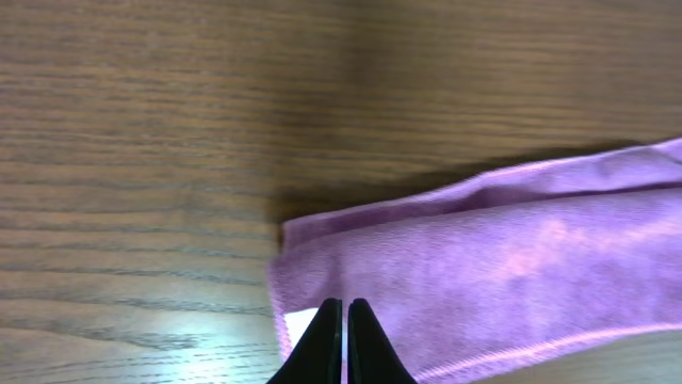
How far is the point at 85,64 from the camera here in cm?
16.6

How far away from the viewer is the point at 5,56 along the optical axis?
160mm

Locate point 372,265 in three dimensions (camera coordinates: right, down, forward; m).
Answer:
(0.013, 0.034, 0.165)

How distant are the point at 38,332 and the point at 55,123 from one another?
99mm

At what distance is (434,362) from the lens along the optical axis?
18.2 centimetres

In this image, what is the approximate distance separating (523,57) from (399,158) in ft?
0.331

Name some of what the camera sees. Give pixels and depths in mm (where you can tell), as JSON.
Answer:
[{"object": "tag", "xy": [301, 319]}, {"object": "cloth", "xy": [481, 266], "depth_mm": 180}]

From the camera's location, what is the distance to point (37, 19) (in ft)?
0.532

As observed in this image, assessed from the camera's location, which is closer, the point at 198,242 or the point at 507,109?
the point at 198,242

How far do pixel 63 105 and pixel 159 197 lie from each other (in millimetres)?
62

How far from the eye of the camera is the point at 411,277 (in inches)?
6.80

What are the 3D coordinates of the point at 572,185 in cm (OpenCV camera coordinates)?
(13.2, -0.4, 19.8)

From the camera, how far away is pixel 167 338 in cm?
17.1

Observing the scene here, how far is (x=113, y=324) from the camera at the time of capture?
0.167 meters

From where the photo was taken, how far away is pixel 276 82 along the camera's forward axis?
181 mm

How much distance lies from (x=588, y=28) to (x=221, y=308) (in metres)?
0.273

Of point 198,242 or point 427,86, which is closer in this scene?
point 198,242
